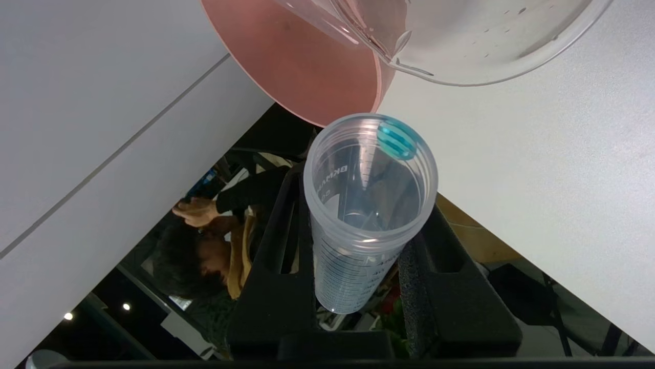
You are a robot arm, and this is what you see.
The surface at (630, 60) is 0.0 inches above the tabletop.
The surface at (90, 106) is 7.0 inches above the tabletop.
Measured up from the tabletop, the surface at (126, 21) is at 4.3 inches.
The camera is 7.4 inches above the tabletop.
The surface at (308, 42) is 1.2 inches above the tabletop.
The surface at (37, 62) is 7.1 inches above the tabletop.
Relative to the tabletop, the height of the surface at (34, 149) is 9.2 inches.
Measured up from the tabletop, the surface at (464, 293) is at 6.5 inches.
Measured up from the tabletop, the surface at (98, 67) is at 5.9 inches.
